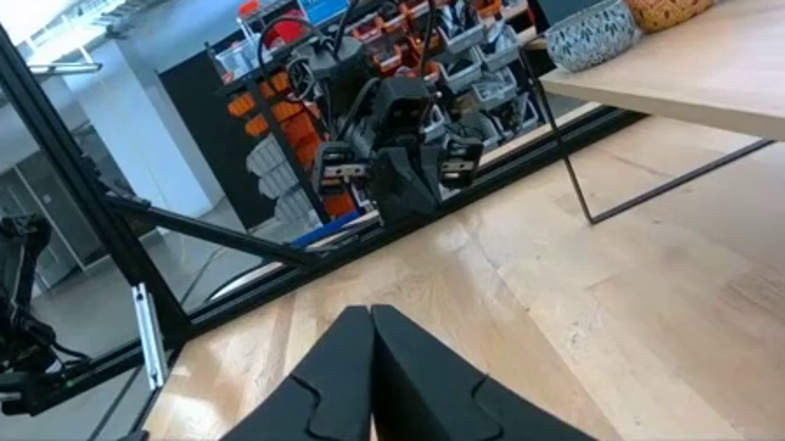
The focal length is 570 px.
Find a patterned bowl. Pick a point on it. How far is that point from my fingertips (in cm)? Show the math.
Where the fingertips would meet: pixel (366, 328), depth ≈ 10.9 cm
Patterned bowl: pixel (591, 35), depth ≈ 41.9 cm
Forward = object depth − fingertip depth = 41.9 − 10.9 = 31.0 cm
Right of the fingertips ≈ 19.9 cm
Down from the fingertips ≈ -16.5 cm
Straight-line distance = √(forward² + right² + down²) = √(31.0² + 19.9² + (-16.5)²) = 40.4 cm
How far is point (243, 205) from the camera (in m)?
5.131
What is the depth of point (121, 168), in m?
5.312
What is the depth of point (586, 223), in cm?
53.8
